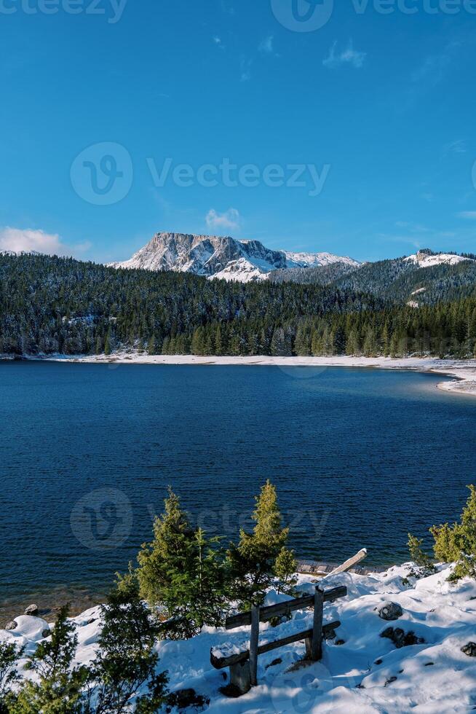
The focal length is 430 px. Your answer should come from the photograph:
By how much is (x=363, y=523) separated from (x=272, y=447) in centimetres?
1927

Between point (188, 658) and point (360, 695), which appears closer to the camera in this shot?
point (360, 695)

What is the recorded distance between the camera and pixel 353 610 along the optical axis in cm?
1463

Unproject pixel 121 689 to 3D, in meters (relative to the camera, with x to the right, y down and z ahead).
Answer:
(-2.41, 6.84, 8.82)

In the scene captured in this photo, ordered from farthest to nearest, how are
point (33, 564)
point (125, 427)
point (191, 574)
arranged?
point (125, 427)
point (33, 564)
point (191, 574)

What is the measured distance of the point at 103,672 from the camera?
877 cm

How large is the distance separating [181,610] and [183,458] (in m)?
29.3

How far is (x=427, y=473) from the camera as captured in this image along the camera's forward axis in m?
39.2

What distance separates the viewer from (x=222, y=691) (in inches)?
398

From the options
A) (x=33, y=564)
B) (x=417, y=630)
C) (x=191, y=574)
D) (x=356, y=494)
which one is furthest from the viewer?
(x=356, y=494)

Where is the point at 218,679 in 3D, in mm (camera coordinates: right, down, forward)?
(-475, 7927, 10539)

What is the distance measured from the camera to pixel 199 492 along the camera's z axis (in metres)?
34.5

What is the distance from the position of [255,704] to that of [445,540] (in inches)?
464

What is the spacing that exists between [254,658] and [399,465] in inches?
1396

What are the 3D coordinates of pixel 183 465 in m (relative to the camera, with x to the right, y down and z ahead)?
(-5.32, 10.54, 41.47)

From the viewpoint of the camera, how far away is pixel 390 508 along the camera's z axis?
103ft

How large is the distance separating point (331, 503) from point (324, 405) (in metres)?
45.4

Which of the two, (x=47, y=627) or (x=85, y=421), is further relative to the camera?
(x=85, y=421)

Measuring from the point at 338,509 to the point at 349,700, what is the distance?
23.3 meters

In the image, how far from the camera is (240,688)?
9953 millimetres

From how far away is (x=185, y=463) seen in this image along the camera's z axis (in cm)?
4244

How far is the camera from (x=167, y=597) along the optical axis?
14719 millimetres

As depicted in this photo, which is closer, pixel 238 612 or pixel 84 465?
pixel 238 612
